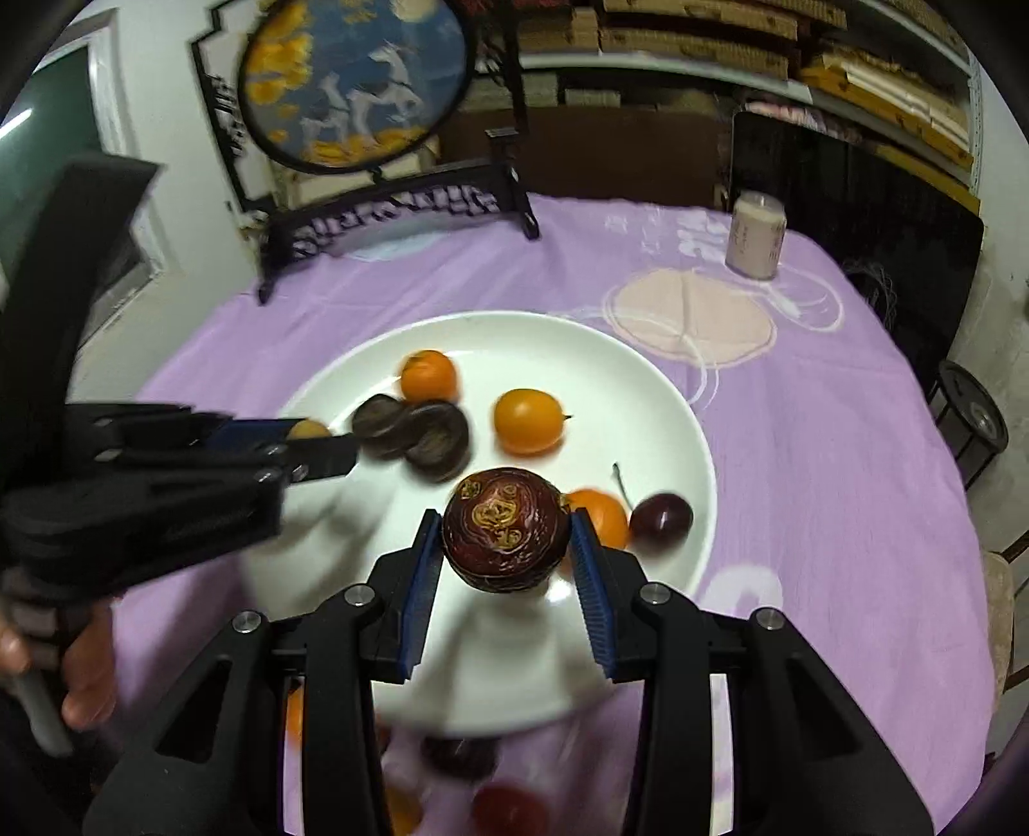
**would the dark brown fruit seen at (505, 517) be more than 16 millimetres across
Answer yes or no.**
Yes.

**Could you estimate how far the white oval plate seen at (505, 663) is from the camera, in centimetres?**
15

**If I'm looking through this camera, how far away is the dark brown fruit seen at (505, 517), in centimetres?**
11

